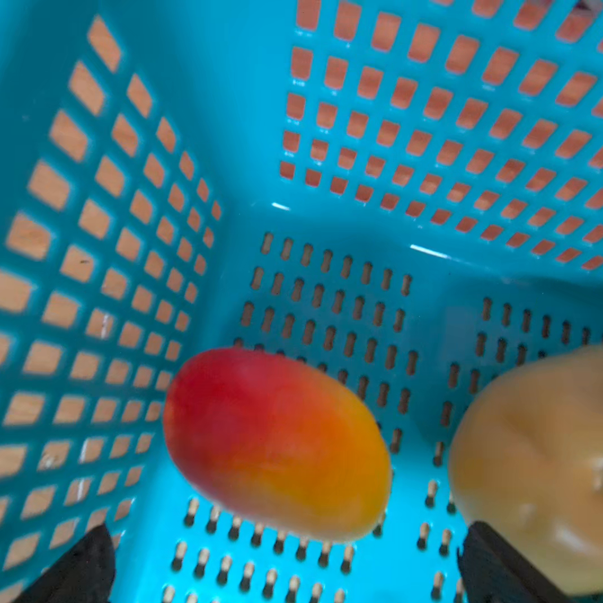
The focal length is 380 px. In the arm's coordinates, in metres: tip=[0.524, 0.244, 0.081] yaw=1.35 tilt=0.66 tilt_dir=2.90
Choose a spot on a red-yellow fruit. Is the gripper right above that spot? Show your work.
Red-yellow fruit: at (270, 435)
Spot straight below the gripper: (284, 520)
Error right in the picture ≈ -0.004 m
Error up in the picture ≈ 0.024 m
Picture right, in the arm's axes = (cos(yaw), sin(yaw)) = (cos(1.35), sin(1.35)) = (0.219, 0.976)
Picture up, in the arm's axes = (-sin(yaw), cos(yaw)) = (-0.976, 0.219)
Move = error right * picture right + error up * picture up = -0.004 * (0.219, 0.976) + 0.024 * (-0.976, 0.219) = (-0.024, 0.001) m
Goal = tip + move = (0.524, 0.244) + (-0.024, 0.001) = (0.500, 0.245) m
Distance to move = sqrt((-0.024)^2 + 0.001^2) = 0.024 m
Lined up (within 0.02 m)? 0.024 >= 0.02, so no
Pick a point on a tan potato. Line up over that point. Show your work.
Tan potato: at (593, 463)
Spot straight below the gripper: (284, 520)
Error right in the picture ≈ 0.089 m
Error up in the picture ≈ 0.016 m
Picture right, in the arm's axes = (cos(yaw), sin(yaw)) = (cos(1.35), sin(1.35)) = (0.219, 0.976)
Picture up, in the arm's axes = (-sin(yaw), cos(yaw)) = (-0.976, 0.219)
Move = error right * picture right + error up * picture up = 0.089 * (0.219, 0.976) + 0.016 * (-0.976, 0.219) = (0.004, 0.090) m
Goal = tip + move = (0.524, 0.244) + (0.004, 0.090) = (0.528, 0.334) m
Distance to move = sqrt(0.004^2 + 0.090^2) = 0.090 m
Lined up to begin with (within 0.02 m)? 0.090 >= 0.02, so no
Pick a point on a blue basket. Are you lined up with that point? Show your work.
Blue basket: at (421, 193)
Spot straight below the gripper: (284, 520)
Error right in the picture ≈ 0.052 m
Error up in the picture ≈ 0.105 m
Picture right, in the arm's axes = (cos(yaw), sin(yaw)) = (cos(1.35), sin(1.35)) = (0.219, 0.976)
Picture up, in the arm's axes = (-sin(yaw), cos(yaw)) = (-0.976, 0.219)
Move = error right * picture right + error up * picture up = 0.052 * (0.219, 0.976) + 0.105 * (-0.976, 0.219) = (-0.091, 0.074) m
Goal = tip + move = (0.524, 0.244) + (-0.091, 0.074) = (0.433, 0.318) m
Distance to move = sqrt((-0.091)^2 + 0.074^2) = 0.117 m
Lined up (within 0.02 m)? 0.117 >= 0.02, so no
